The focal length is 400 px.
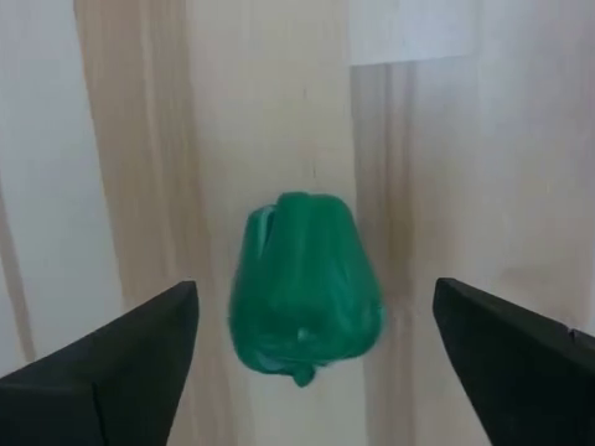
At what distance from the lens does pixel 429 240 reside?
5.91 inches

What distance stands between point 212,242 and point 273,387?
0.208ft

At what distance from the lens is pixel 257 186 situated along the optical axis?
0.14 metres

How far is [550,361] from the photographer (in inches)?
2.65

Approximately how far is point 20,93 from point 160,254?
0.239 ft

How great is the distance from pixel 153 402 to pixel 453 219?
117mm

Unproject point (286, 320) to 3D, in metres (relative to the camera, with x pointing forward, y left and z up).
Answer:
(0.106, 0.003, -0.026)

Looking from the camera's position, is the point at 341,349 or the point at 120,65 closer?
the point at 341,349

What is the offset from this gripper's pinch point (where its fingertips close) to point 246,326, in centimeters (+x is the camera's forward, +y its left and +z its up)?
(0.1, 2.0, -0.9)

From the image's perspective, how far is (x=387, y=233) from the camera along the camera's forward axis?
5.85 inches

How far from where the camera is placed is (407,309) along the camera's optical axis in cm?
15.5

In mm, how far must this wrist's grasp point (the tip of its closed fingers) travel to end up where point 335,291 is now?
5

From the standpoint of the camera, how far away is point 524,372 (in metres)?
0.07

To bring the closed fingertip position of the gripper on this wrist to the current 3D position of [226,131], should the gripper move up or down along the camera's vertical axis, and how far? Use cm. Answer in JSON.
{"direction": "up", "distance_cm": 5.1}

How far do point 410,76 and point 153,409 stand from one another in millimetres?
125

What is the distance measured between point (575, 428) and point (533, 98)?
114 millimetres

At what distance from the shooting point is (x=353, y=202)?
5.74 inches

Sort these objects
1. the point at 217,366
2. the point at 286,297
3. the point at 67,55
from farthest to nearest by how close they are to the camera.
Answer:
the point at 217,366 > the point at 67,55 > the point at 286,297

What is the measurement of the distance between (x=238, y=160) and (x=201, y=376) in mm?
86

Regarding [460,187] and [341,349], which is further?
[460,187]

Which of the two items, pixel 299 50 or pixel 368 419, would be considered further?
pixel 368 419

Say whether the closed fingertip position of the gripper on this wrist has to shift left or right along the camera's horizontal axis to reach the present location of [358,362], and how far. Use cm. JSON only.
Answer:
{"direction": "right", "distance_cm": 1.8}

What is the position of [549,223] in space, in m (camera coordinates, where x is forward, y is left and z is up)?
(0.151, -0.092, 0.000)

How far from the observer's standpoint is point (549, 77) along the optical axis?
140mm

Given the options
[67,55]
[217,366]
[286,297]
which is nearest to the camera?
[286,297]

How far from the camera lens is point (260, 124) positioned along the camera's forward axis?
139mm

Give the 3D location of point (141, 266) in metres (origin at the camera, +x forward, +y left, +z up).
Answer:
(0.147, 0.058, -0.016)
